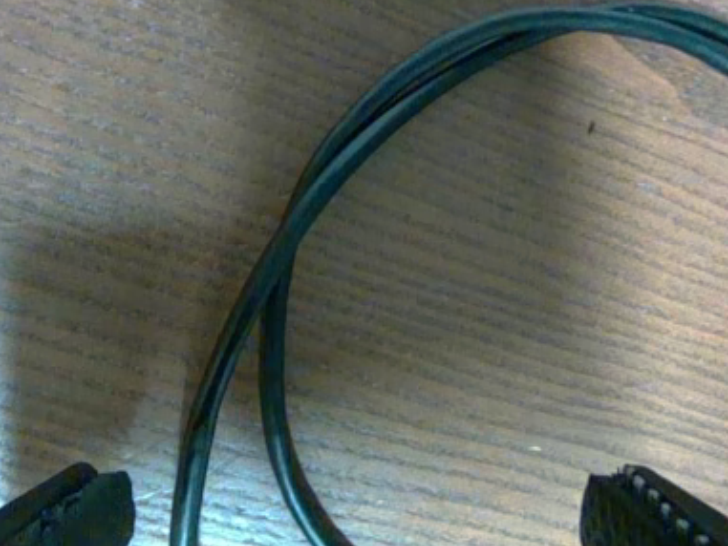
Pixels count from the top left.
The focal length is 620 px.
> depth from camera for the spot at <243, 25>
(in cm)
11.8
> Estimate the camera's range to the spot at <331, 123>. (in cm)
12.3
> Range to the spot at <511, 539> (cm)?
13.5
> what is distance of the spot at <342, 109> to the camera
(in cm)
12.3
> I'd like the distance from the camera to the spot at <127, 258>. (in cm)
11.4
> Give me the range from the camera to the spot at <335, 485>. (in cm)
12.5
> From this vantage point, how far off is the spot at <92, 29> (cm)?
11.2
